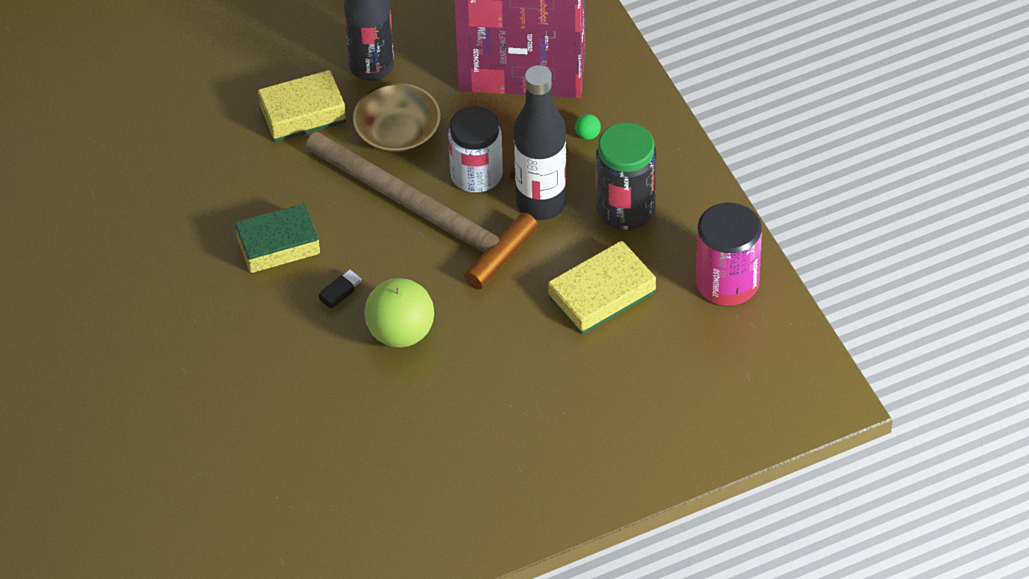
Q1. Give me the range from the camera to the ball at <588, 126>.
Options: 4.5 m | 2.6 m | 1.5 m | 0.9 m
A1. 4.5 m

Q2. Depth estimate for the sponge at <601, 287>, please.
Options: 4.4 m | 1.1 m | 8.9 m | 2.2 m
A2. 4.4 m

Q3. Give me the range from the camera to the bottle at <539, 149>.
Options: 8.1 m | 2.4 m | 4.4 m | 15.0 m
A3. 4.4 m

Q4. Using depth, how far is the ball at <588, 126> from the spot at pixel <413, 96>?
Options: 0.2 m | 0.1 m
A4. 0.2 m

Q5. Let me know the depth of the hammer at <432, 211>.
Options: 1.1 m | 2.3 m | 0.6 m | 4.5 m
A5. 4.5 m

Q6. How far does the spot at pixel <831, 371> lie from the point of view of this shot?
Options: 4.3 m | 2.9 m
A6. 4.3 m

Q7. The spot at pixel <492, 441> — depth?
Options: 4.3 m | 2.2 m
A7. 4.3 m

Q8. Estimate the real-world distance between the spot at pixel <831, 371> and the hammer at <432, 211>.
Options: 0.3 m | 0.8 m | 0.5 m | 0.2 m
A8. 0.5 m

